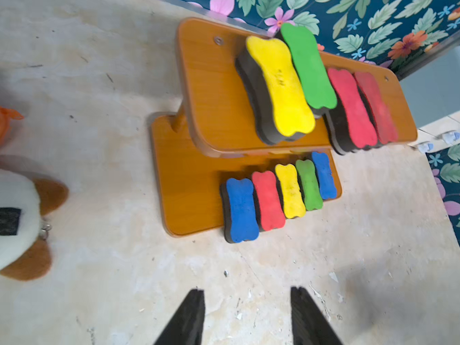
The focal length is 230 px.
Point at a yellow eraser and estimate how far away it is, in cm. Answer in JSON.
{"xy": [286, 171], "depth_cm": 32.0}
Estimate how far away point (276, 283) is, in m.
0.298
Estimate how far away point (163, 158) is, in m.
0.263
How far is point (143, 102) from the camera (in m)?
0.279
